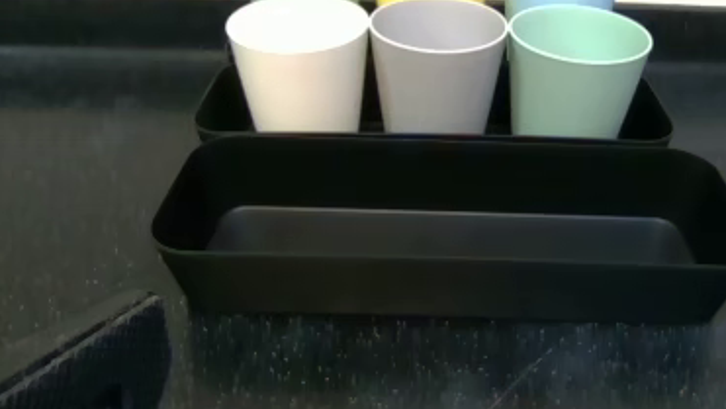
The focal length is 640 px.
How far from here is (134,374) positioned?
0.095m

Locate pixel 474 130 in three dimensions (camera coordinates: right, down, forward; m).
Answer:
(0.064, -0.042, 0.353)

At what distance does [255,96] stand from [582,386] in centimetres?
22.1

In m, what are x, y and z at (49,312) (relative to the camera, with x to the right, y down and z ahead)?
(-0.140, 0.048, 0.310)

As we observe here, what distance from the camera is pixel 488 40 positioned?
0.354 m

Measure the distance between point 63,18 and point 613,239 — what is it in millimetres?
427

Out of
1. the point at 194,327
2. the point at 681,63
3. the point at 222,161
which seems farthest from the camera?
the point at 681,63

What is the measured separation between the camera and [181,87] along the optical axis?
1.520 feet

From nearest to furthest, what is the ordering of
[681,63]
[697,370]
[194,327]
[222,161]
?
[697,370] → [194,327] → [222,161] → [681,63]

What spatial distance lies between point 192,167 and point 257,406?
12.4cm

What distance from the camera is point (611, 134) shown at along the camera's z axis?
1.107 feet

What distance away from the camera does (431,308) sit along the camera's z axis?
11.24 inches

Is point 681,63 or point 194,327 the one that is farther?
point 681,63

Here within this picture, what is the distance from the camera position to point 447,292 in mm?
277

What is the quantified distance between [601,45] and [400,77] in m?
0.118

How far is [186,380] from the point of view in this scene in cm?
27.4

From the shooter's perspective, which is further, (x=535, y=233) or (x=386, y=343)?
(x=535, y=233)

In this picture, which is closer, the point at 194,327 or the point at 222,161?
the point at 194,327

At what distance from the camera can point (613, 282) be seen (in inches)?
10.44

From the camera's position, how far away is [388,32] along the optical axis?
1.196 ft

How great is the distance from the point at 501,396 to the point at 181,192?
0.564 feet

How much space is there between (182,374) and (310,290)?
2.39 inches

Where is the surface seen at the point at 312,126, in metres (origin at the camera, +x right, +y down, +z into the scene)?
(-0.027, -0.044, 0.353)
